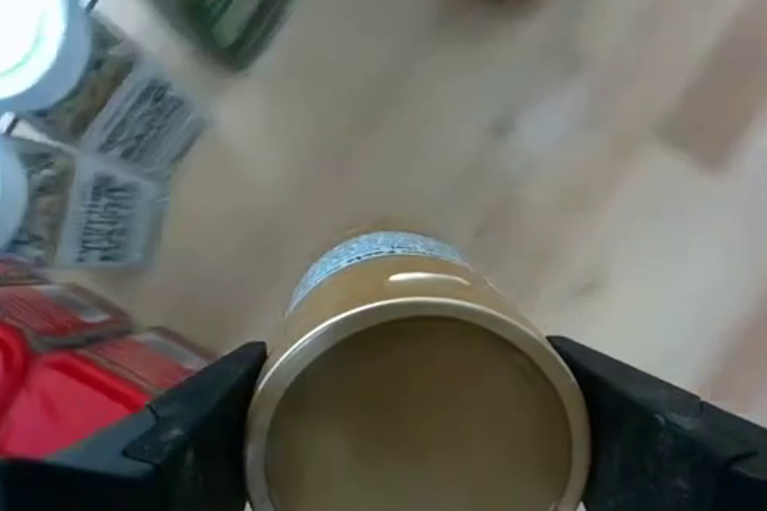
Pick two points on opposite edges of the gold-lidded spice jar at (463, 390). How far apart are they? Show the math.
Actual span: about 5.1 cm
Opposite edges: (255, 390), (580, 390)
Span in the image = 580 - 255 = 325 px
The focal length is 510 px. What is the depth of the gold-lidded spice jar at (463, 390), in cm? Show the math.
Distance = focal length * actual span / span in the image = 510 * 5.1 / 325 = 8.0 cm
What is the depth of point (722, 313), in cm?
27.6
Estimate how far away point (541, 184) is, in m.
0.281
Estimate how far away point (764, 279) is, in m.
0.275
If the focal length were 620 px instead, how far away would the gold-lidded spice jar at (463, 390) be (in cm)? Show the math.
Distance = focal length * actual span / span in the image = 620 * 5.1 / 325 = 9.7 cm
